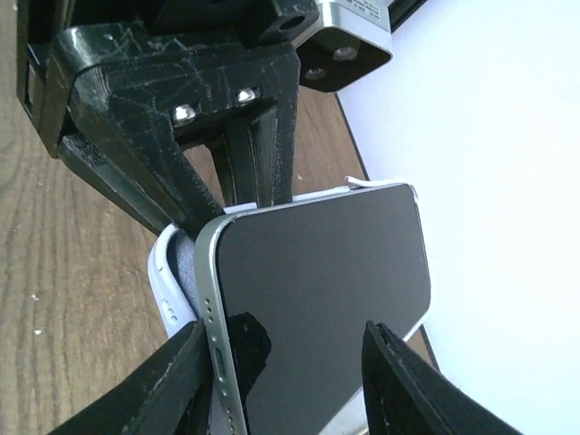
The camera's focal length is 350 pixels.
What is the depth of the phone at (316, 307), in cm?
10.9
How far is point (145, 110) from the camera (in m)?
0.080
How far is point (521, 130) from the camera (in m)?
0.478
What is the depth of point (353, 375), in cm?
12.0
